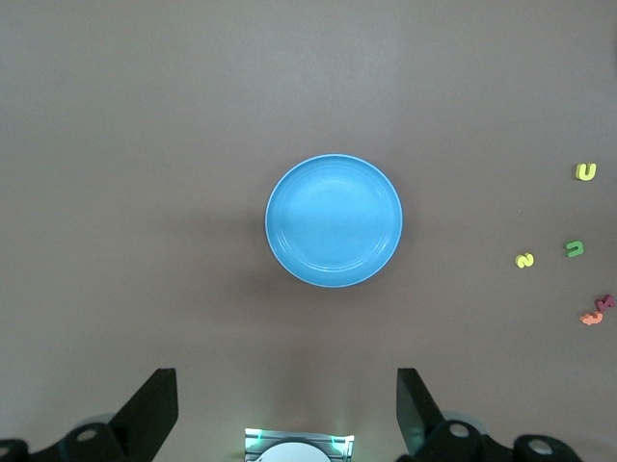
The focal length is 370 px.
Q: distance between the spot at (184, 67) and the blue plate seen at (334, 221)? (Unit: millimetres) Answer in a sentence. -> The distance of the spot at (184, 67) from the blue plate seen at (334, 221) is about 297 millimetres.
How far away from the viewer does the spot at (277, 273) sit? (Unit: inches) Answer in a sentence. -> The camera sees the spot at (277, 273) at a depth of 22.9 inches.
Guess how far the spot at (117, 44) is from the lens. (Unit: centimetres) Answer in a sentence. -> The z-distance from the camera to the spot at (117, 44) is 49.5 centimetres.
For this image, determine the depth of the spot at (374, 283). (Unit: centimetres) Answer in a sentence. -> The spot at (374, 283) lies at roughly 58.7 centimetres from the camera.
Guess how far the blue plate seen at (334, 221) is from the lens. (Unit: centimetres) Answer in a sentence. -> In camera coordinates, the blue plate seen at (334, 221) has a depth of 55.5 centimetres.
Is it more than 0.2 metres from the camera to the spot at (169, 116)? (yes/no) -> Yes
